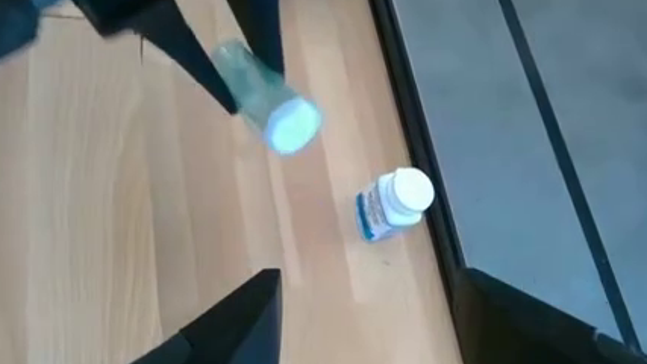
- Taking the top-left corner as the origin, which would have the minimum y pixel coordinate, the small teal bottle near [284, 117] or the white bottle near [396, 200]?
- the small teal bottle
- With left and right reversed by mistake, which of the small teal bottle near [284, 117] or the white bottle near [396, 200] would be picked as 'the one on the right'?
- the small teal bottle
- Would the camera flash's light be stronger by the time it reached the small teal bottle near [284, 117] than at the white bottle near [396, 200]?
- yes
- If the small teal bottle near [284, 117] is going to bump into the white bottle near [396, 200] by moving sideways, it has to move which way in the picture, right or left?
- right
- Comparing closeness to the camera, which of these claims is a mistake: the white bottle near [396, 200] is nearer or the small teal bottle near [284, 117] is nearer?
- the white bottle is nearer
